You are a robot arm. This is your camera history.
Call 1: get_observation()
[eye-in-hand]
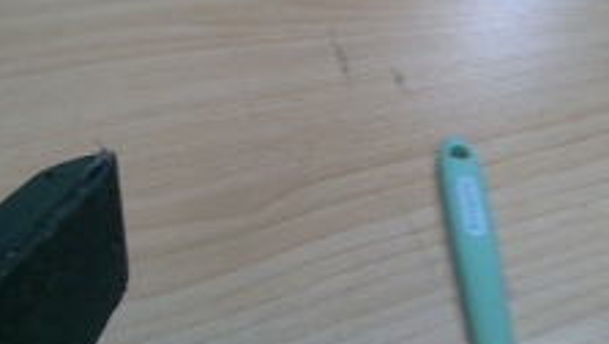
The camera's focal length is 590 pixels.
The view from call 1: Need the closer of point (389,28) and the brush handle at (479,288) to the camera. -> The brush handle at (479,288)
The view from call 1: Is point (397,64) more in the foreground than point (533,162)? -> No
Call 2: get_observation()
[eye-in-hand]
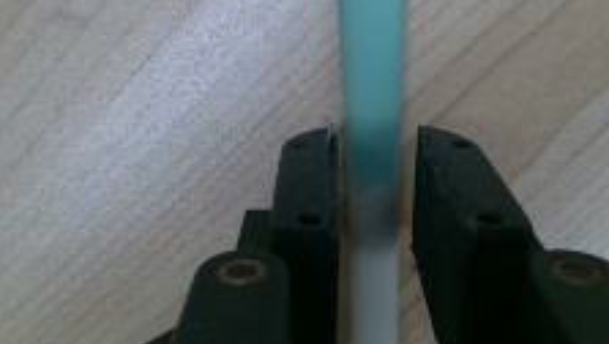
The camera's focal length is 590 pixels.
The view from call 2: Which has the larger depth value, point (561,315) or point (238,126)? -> Point (238,126)
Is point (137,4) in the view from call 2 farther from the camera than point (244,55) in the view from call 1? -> No
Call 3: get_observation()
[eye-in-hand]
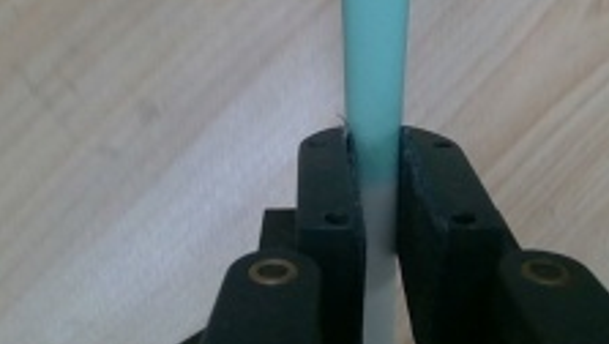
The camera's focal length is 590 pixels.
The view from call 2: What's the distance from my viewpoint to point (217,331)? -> About 0.062 meters
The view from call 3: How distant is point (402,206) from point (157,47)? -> About 0.105 meters
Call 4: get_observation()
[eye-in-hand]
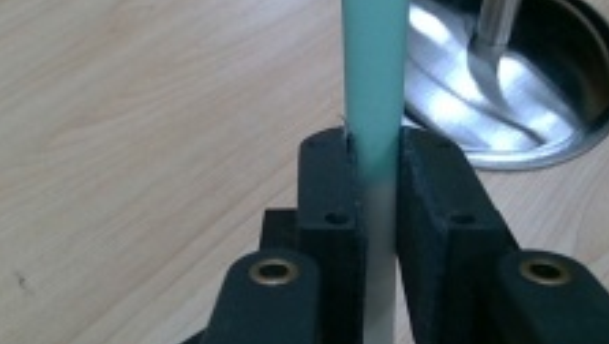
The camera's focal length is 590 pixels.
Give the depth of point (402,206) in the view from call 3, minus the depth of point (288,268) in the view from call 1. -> -0.092 meters
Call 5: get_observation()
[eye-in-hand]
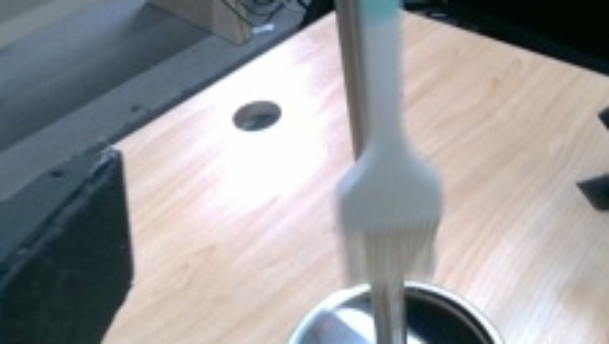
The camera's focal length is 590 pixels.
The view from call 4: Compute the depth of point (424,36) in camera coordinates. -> About 0.335 meters
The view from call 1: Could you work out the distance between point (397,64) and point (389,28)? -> About 0.025 meters
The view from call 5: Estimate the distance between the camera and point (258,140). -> About 0.569 meters
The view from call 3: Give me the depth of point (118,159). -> About 0.173 meters
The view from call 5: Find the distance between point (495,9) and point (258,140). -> About 0.796 meters
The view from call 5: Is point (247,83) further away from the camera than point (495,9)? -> No
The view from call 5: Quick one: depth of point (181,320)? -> About 0.433 meters
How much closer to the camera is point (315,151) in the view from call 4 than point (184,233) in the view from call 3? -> 0.071 meters
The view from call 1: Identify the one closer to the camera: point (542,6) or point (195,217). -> Point (195,217)
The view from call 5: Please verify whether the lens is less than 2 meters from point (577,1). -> Yes
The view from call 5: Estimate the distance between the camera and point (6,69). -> About 1.940 meters
